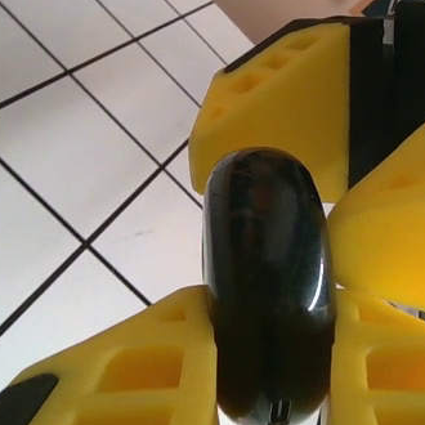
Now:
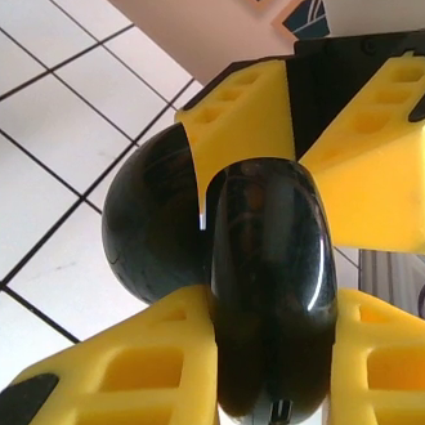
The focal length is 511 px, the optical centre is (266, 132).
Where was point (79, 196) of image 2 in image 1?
[158, 165]
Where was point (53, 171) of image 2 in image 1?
[136, 138]
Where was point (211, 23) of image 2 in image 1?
[289, 7]
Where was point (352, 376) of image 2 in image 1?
on the gripper
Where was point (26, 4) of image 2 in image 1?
out of view
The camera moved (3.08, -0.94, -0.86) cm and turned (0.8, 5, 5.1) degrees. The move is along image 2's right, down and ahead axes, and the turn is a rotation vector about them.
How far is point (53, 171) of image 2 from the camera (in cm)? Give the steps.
Same point in image 1: (136, 138)
Lens distortion: small
Without the rotation = (136, 138) rotated by (-0.8, -5, -5.1) degrees = (89, 159)
Parallax in x = 89 − 53 = 36 px
Pixels from centre = 89 − 266 = -177 px
Depth = (focal length × move right − pixels from centre × move ahead) / parallax = (511 × 3.08 − (-177) × (-0.86)) / 36 = (1573.88 − 152.22) / 36 = 1421.66 / 36 = 39.5 cm
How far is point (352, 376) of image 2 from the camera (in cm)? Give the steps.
Same point in image 1: it moves with the camera, so can't triangulate
Depth by eye ≈ 6.3 cm
